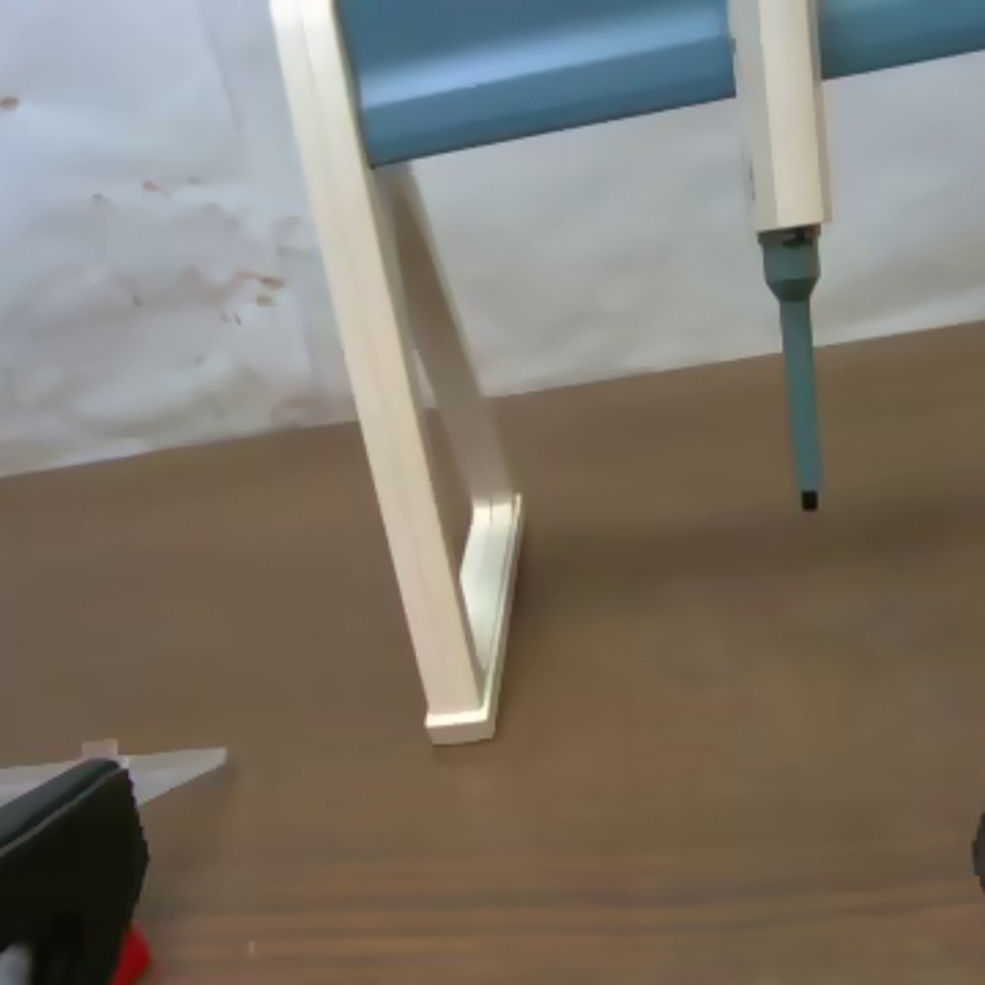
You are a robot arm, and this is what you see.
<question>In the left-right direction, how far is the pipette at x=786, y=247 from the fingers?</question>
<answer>0.066 m to the right</answer>
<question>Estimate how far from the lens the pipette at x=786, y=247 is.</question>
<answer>approx. 0.274 m</answer>
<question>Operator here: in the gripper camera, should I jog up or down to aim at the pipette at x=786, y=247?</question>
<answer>up</answer>
